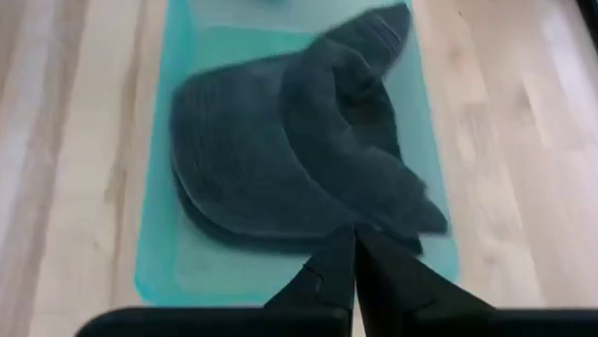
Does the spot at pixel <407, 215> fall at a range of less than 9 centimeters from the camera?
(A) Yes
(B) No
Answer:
B
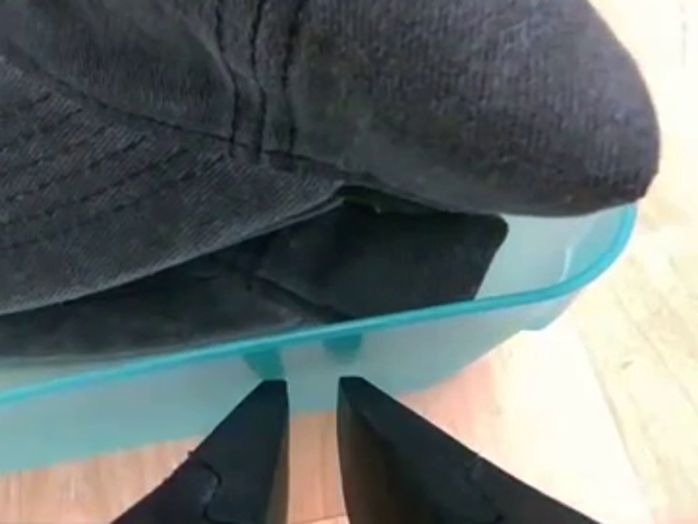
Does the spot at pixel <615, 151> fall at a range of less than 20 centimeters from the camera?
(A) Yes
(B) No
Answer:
A
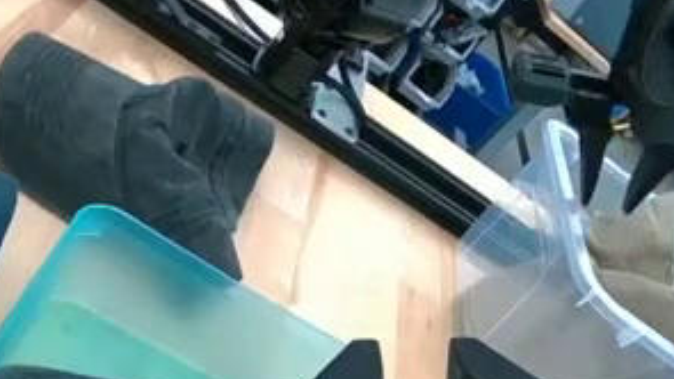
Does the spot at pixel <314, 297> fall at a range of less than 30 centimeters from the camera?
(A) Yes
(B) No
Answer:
B
